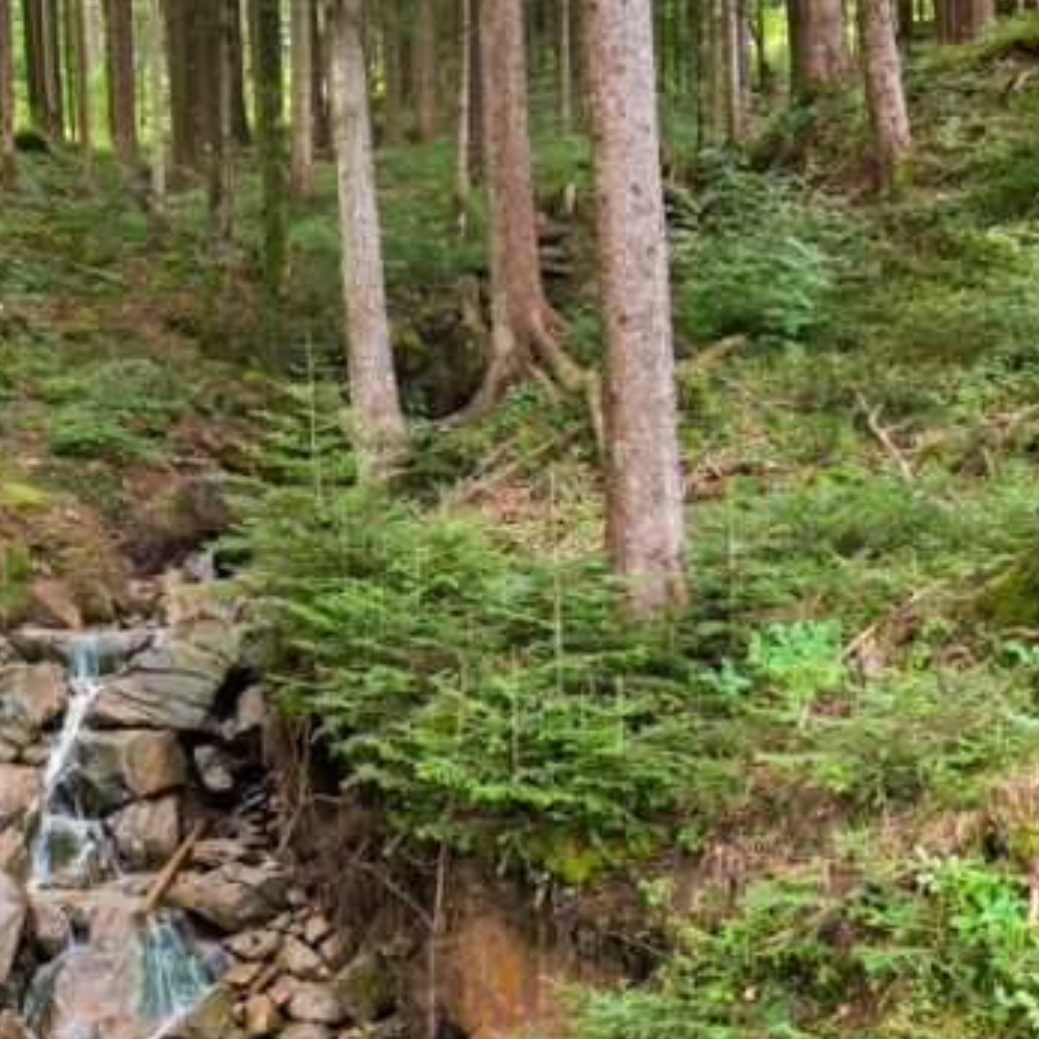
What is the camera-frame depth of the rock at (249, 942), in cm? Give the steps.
Edge pixels: (223, 942), (282, 942)
Actual size parallel to the image plane ≈ 38.9 cm
Size in the image = 282 − 223 = 59 px
Focal length ≈ 1030 px
Depth = focal length × actual size / size in the image = 1030 × 38.9 / 59 = 679.1 cm
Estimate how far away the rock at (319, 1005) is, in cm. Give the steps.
Edge pixels: (288, 1012), (344, 1012)
Actual size parallel to the image plane ≈ 34.4 cm
Size in the image = 344 − 288 = 56 px
Depth = focal length × actual size / size in the image = 1030 × 34.4 / 56 = 632.7 cm
